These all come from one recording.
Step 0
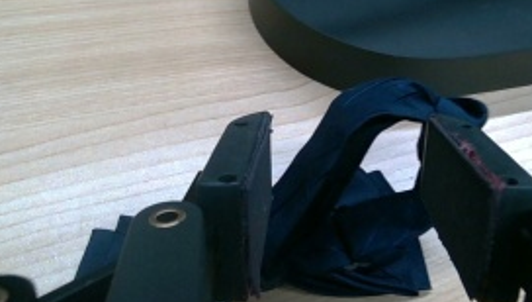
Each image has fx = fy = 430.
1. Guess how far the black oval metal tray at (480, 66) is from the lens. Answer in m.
About 0.175m from the camera.
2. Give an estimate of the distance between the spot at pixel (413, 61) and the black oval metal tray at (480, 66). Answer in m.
I get 0.033m.
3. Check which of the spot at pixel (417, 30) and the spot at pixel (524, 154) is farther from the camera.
The spot at pixel (417, 30) is deeper.
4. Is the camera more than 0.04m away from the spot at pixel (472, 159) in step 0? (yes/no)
yes
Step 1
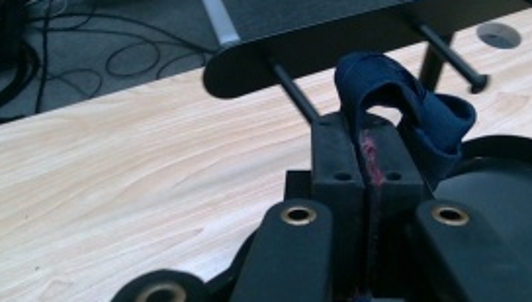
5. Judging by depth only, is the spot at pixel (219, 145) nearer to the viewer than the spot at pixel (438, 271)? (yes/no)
no
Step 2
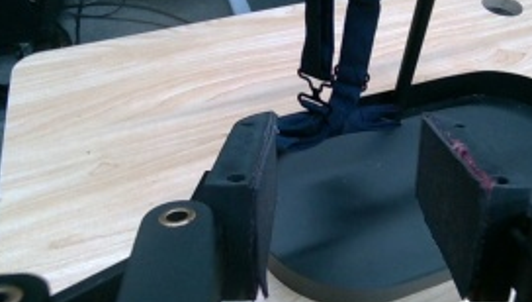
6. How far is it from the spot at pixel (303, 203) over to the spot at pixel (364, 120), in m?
Around 0.088m, point to point.
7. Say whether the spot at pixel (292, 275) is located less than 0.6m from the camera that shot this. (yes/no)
yes
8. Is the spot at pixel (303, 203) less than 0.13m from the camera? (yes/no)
no
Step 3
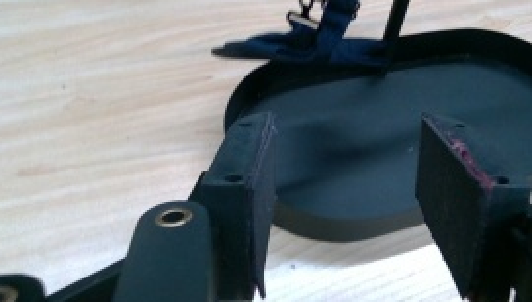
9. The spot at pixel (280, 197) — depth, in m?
It's about 0.284m away.
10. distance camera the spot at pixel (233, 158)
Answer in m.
0.084m from the camera.
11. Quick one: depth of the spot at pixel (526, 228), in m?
Roughly 0.068m from the viewpoint.
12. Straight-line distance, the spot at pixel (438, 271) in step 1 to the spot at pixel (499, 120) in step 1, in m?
Just about 0.365m.
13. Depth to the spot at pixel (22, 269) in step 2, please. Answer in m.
It's about 0.299m away.
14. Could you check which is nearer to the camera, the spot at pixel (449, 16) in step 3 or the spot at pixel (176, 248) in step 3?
Looks like the spot at pixel (176, 248) in step 3.
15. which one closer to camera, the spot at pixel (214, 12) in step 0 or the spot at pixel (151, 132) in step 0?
It's the spot at pixel (151, 132) in step 0.
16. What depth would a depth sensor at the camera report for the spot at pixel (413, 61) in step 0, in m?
The depth is 0.169m.
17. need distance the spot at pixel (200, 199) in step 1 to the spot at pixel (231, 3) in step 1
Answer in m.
The distance is about 1.368m.
